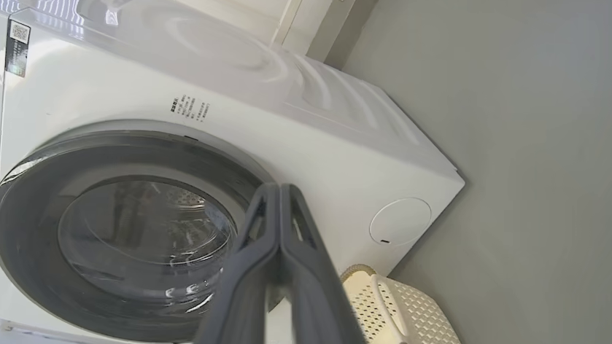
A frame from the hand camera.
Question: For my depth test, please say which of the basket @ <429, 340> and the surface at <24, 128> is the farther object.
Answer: basket @ <429, 340>

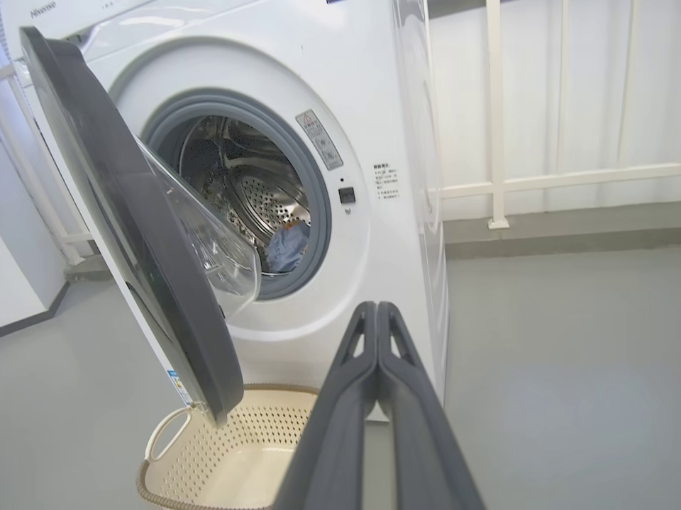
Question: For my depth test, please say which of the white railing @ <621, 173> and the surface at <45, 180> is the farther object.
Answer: surface at <45, 180>

